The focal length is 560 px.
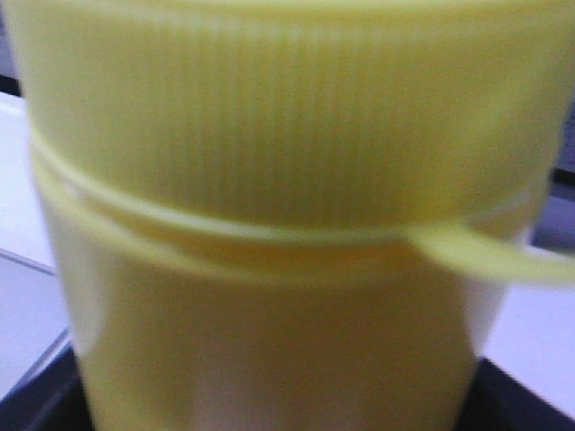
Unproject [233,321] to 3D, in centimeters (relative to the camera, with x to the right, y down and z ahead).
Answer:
(-0.4, 0.9, 4.6)

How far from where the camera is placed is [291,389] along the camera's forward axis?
0.154 ft

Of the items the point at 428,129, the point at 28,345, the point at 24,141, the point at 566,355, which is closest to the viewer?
the point at 428,129

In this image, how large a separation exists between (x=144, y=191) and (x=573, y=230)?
0.319 metres

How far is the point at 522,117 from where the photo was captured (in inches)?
4.31

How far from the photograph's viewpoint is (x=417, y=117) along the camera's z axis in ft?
0.220

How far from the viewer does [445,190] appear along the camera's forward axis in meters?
0.078

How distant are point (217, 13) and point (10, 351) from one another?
182mm

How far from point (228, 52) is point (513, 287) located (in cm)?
28.0

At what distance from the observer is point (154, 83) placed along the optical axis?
0.222 feet

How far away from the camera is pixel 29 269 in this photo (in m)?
0.240

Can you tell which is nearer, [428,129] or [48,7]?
[428,129]

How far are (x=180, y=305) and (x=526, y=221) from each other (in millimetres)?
157

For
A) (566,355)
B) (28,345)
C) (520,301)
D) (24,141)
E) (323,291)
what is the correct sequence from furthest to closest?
(24,141) > (520,301) > (566,355) > (28,345) > (323,291)

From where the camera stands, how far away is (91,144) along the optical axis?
0.077 m

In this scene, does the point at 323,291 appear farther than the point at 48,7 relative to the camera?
No

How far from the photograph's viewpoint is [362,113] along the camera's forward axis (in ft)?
0.204

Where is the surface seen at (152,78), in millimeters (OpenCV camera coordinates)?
(-17, -17, 68)

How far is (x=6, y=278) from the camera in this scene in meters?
0.235

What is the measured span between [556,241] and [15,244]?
1.014 ft

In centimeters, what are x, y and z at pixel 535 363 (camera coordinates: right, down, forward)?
(11.6, 6.9, 26.8)

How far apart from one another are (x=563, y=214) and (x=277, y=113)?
308 millimetres
